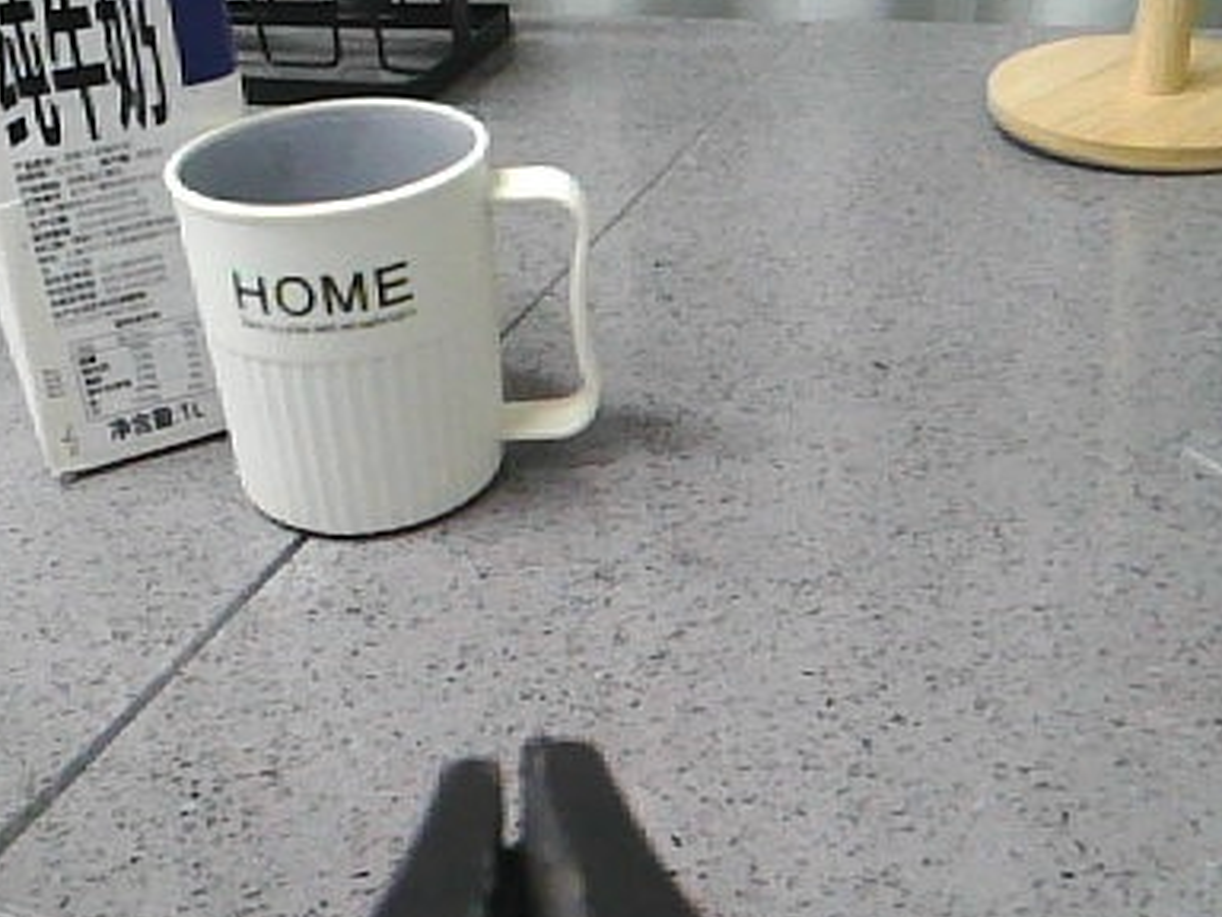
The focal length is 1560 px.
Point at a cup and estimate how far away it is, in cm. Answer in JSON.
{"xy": [332, 218], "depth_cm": 36.9}
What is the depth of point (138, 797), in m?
0.342
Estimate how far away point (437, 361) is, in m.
0.399
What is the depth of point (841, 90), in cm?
69.3
